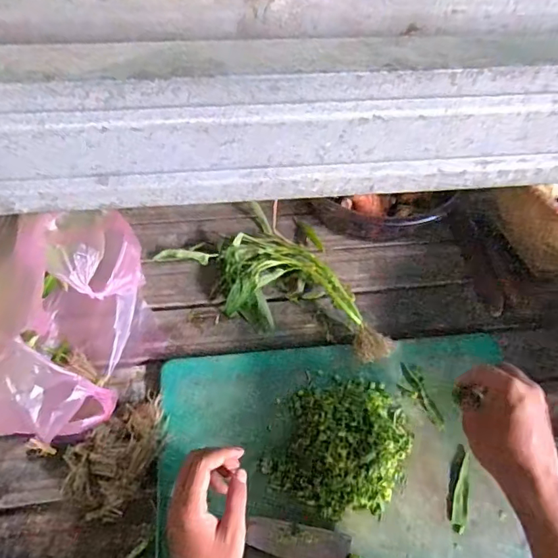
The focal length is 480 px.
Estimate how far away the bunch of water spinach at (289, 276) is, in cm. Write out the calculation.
Edge pixels: (153, 258), (392, 347)
True span ≈ 36.1 cm
Span in pixels = √((392 - 153)² + (347 - 258)²) = 255 px
Distance = focal length × true span / span in pixels = 480 × 36.1 / 255 = 68.0 cm
